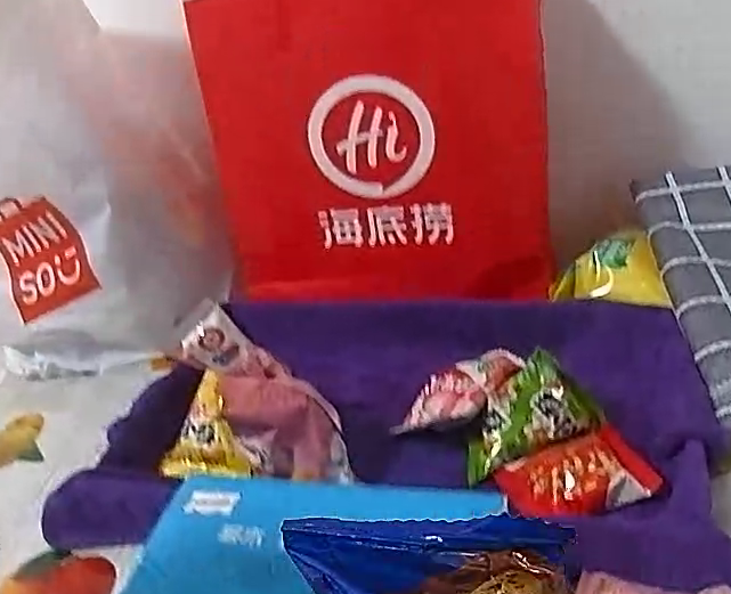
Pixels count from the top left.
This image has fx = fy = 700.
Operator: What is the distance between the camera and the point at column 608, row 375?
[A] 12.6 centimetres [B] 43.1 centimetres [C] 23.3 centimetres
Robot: B
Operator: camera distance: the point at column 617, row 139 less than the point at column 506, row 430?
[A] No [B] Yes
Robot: A
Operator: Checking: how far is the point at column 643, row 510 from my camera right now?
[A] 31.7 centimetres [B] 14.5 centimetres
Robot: A
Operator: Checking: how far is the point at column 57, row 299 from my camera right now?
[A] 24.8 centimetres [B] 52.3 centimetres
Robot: B
